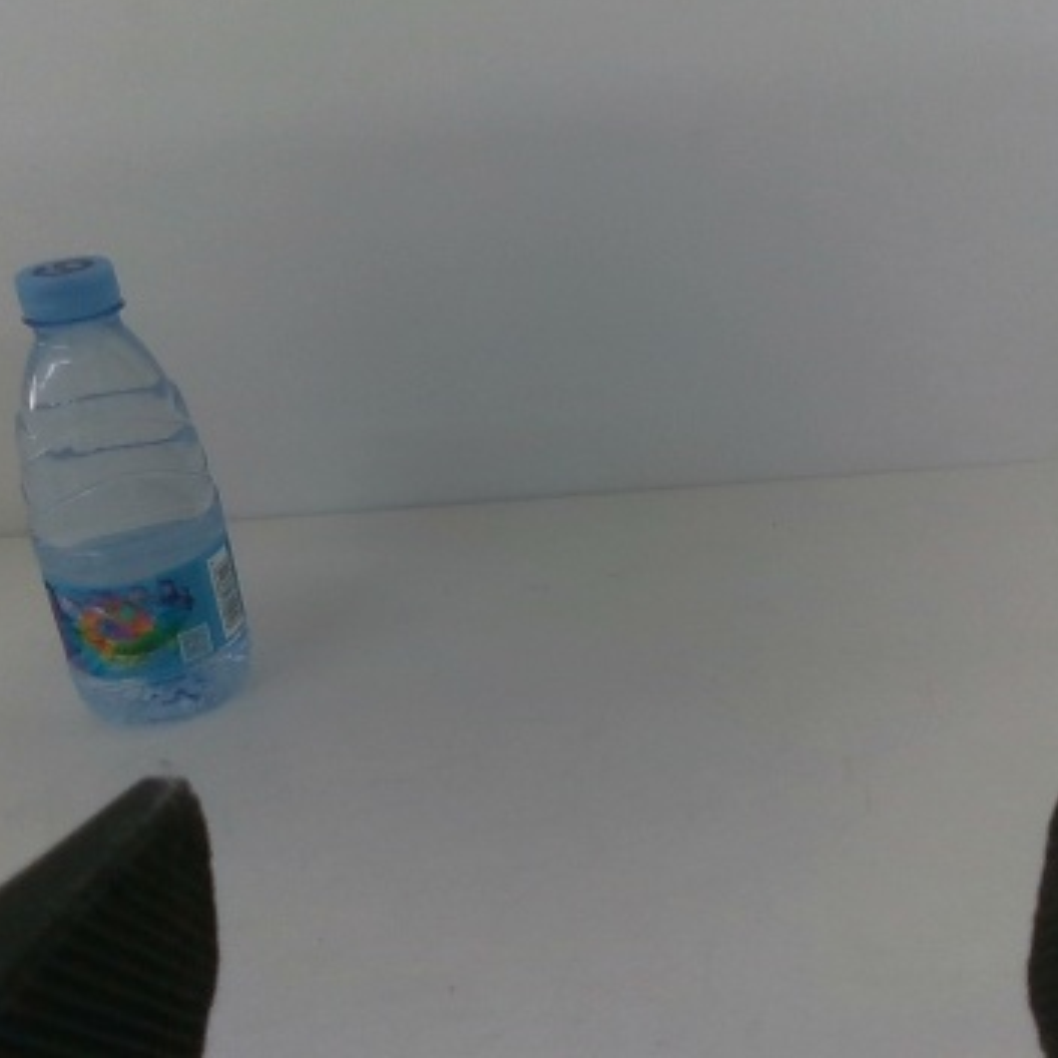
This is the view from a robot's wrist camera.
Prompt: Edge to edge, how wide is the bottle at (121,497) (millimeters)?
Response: 63mm

